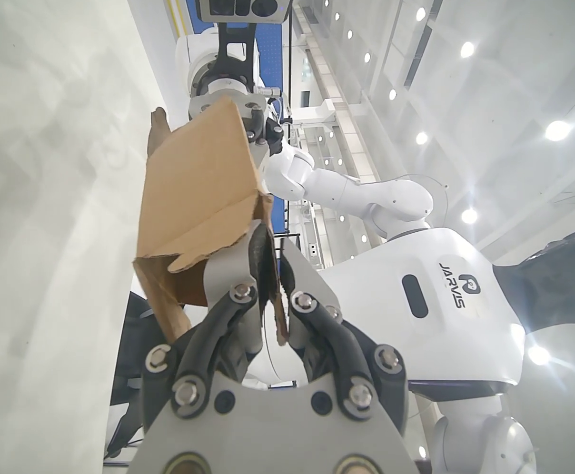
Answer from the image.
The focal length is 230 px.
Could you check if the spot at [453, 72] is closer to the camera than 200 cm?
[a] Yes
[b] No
[b]
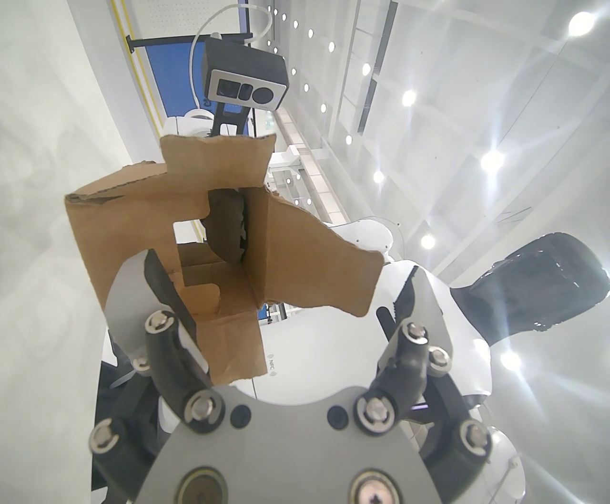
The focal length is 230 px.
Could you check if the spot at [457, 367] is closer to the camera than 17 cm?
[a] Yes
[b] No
[b]
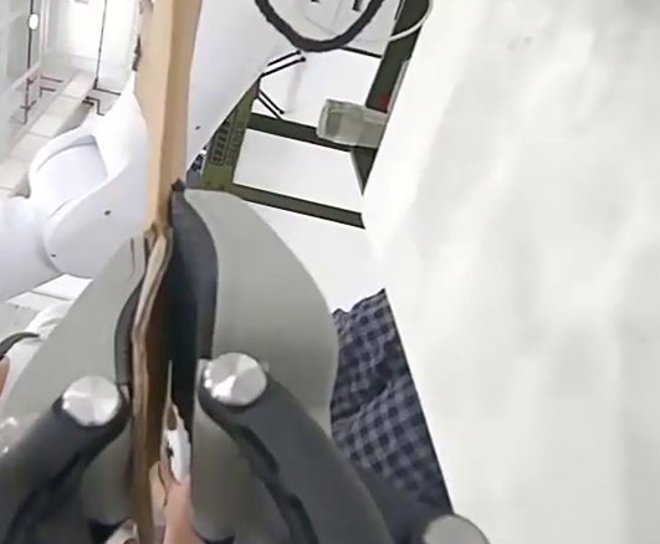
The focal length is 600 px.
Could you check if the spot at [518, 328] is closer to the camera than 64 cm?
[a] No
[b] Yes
[b]
